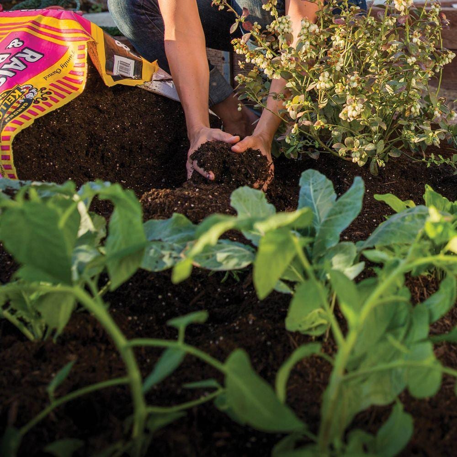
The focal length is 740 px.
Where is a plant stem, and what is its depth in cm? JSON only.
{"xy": [125, 357], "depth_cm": 70.4}
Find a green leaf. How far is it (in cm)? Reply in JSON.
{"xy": [123, 235], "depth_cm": 77.0}
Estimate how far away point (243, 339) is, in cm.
88.0
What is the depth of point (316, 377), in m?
0.829
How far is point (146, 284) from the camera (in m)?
0.978
